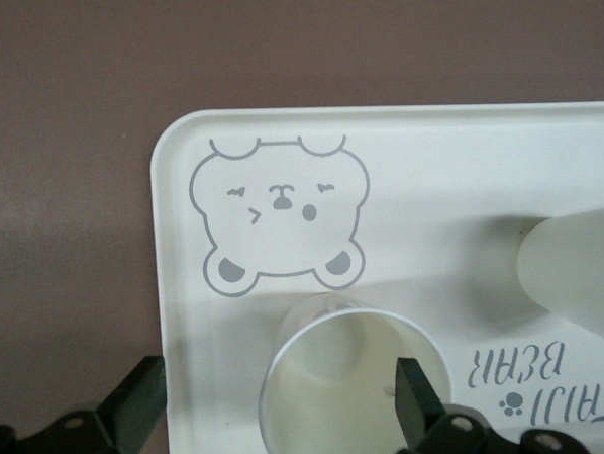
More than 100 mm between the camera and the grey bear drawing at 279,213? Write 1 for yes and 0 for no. 1
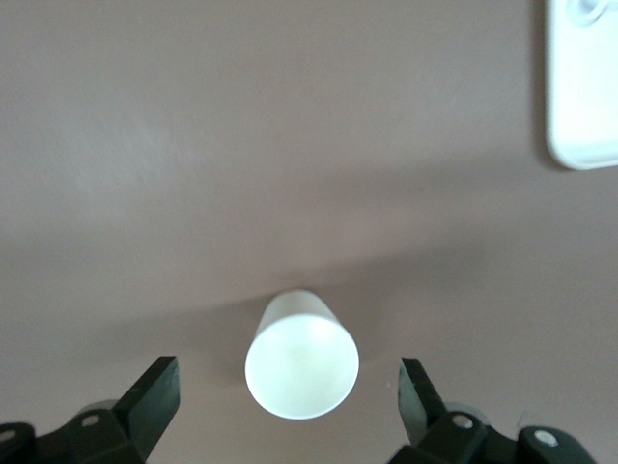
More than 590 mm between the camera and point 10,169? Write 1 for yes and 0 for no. 0
